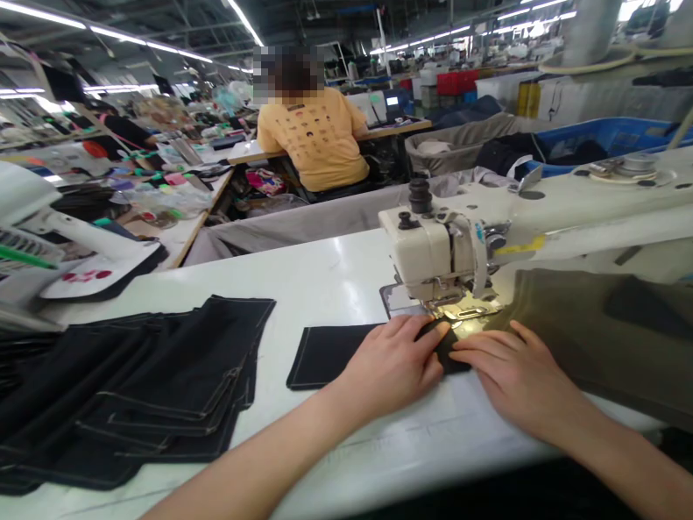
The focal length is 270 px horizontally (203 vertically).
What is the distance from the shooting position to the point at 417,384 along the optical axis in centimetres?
26.7

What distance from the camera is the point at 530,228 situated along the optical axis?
201 mm

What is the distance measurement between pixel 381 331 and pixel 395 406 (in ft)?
0.324

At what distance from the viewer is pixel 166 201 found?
3.430ft

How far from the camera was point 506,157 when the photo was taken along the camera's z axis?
2.945 feet

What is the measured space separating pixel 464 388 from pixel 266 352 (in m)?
0.262

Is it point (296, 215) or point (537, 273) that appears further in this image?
point (296, 215)

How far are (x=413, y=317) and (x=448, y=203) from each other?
7.40 inches

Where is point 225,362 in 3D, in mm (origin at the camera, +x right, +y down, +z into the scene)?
(-151, 175, 386)

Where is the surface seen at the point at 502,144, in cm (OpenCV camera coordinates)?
(61.9, -61.1, 98.4)

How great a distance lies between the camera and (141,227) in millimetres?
1059

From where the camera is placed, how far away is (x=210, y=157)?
212.5cm

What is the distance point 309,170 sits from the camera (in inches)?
56.06

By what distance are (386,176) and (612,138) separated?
1.260m

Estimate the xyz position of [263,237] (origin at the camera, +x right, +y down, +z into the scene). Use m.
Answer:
(-0.274, -0.103, 1.002)

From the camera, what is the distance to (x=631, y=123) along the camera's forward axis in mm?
968

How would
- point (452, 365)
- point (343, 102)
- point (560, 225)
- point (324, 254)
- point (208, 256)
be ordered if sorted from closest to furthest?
point (560, 225)
point (452, 365)
point (324, 254)
point (208, 256)
point (343, 102)

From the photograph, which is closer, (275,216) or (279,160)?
(275,216)

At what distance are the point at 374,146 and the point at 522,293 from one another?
5.647 feet

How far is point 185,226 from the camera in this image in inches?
39.94

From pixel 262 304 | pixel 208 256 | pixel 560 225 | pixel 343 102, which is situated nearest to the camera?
pixel 560 225

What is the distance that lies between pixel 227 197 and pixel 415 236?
1502 mm
